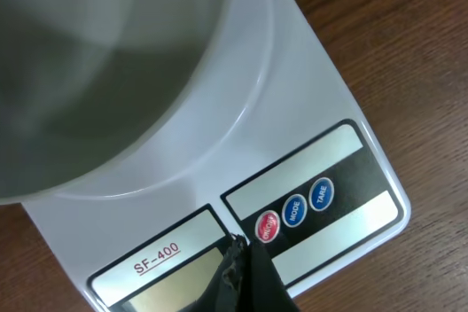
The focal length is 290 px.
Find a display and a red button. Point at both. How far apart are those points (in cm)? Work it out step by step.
Display: at (173, 290), depth ≈ 13.3 cm
Red button: at (267, 225), depth ≈ 13.2 cm
Difference across the image ≈ 5.3 cm
Depth difference = 13.3 - 13.2 = 0.1 cm
Straight-line distance = sqrt(difference across the image^2 + depth difference^2) = sqrt(5.3^2 + 0.1^2) = 5.3 cm
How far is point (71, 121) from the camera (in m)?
0.10
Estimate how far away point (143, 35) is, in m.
0.11
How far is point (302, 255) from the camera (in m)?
0.14
